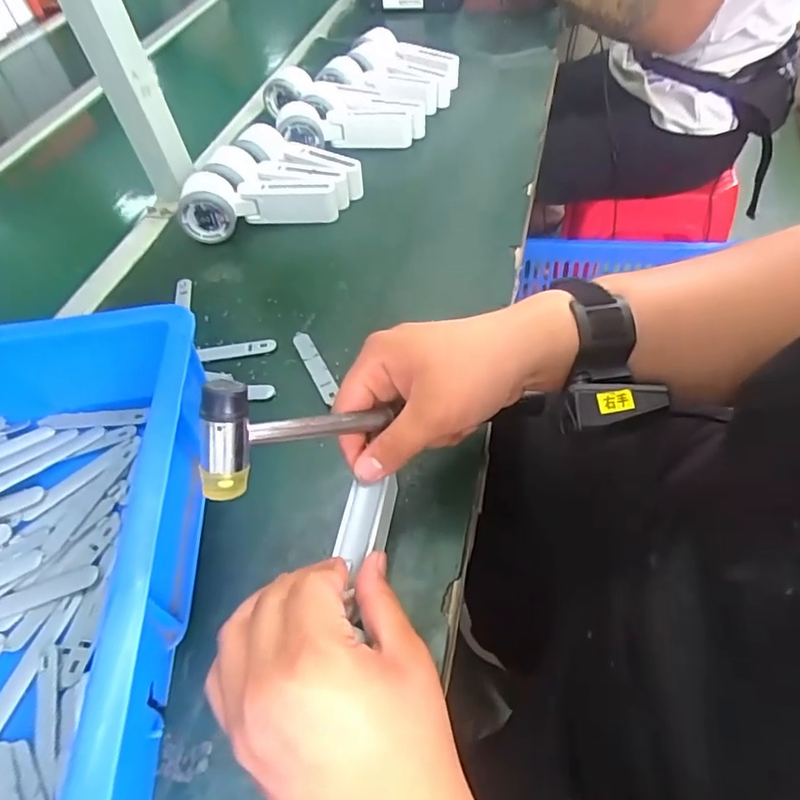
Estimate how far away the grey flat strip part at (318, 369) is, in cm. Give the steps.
Edge pixels: (295, 334), (333, 405)
Real size ≈ 6.9 cm
Size in pixels = √((333 - 295)² + (405 - 334)²) = 81 px
Focal length ≈ 550 px
Distance = focal length · real size / size in pixels = 550 · 6.9 / 81 = 46.9 cm
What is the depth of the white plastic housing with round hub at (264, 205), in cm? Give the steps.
Edge pixels: (178, 205), (339, 216)
Real size ≈ 17.7 cm
Size in pixels = √((339 - 178)² + (216 - 205)²) = 161 px
Distance = focal length · real size / size in pixels = 550 · 17.7 / 161 = 60.5 cm
